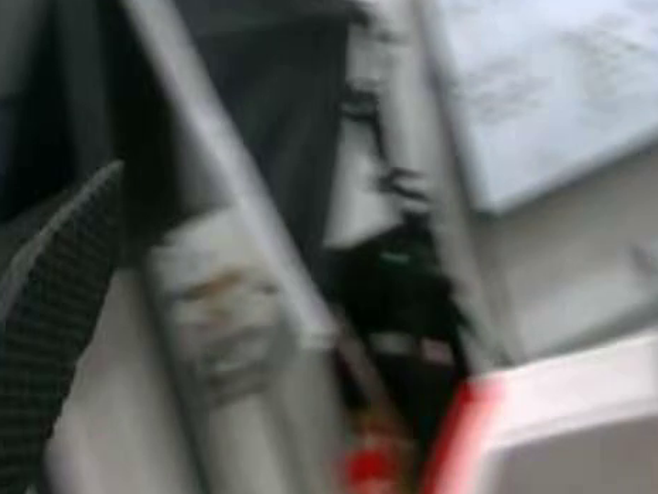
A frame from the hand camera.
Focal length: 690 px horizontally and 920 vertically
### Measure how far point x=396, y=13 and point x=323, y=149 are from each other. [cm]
Roughly 140.4 centimeters in a straight line.

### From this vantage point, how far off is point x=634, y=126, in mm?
About 2456 millimeters from the camera.

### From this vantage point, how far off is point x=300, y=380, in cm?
232.2 centimeters or so.

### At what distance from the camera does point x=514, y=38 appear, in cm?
244.8 centimeters from the camera.

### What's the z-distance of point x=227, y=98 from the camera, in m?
About 1.219 meters.

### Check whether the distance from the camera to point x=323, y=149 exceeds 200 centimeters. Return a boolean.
false

